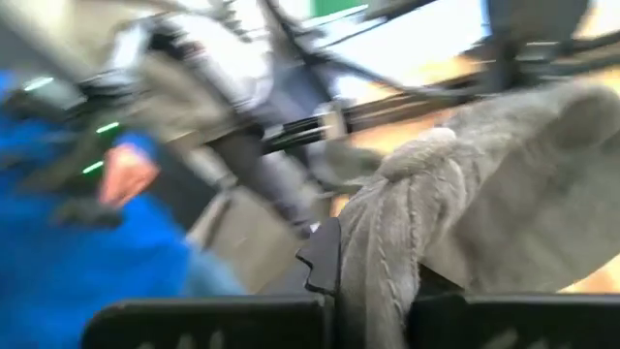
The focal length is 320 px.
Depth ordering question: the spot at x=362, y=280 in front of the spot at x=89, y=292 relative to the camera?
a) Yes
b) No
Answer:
a
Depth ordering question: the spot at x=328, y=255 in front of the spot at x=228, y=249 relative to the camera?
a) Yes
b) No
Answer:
a
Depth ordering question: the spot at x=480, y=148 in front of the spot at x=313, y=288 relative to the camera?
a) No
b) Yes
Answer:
a
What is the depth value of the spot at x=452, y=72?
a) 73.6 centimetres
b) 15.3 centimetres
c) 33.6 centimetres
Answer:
a
